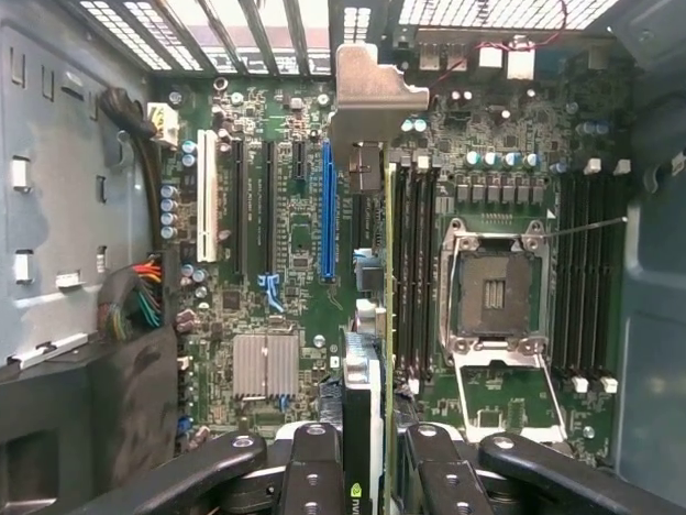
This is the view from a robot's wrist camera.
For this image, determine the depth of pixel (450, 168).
The z-distance from the camera to pixel (450, 168) is 298 mm.
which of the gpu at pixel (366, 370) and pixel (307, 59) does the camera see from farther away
From the camera's viewpoint, the farther of the gpu at pixel (366, 370) and pixel (307, 59) is pixel (307, 59).
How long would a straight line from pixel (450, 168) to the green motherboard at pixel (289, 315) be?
Pixel (450, 168) and the green motherboard at pixel (289, 315) sit about 150 mm from each other.
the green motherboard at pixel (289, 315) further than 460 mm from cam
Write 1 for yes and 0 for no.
0
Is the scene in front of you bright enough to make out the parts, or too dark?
Bright enough
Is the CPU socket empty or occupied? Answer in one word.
Empty
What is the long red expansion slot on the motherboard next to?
The long coloured slot is blue, not red.
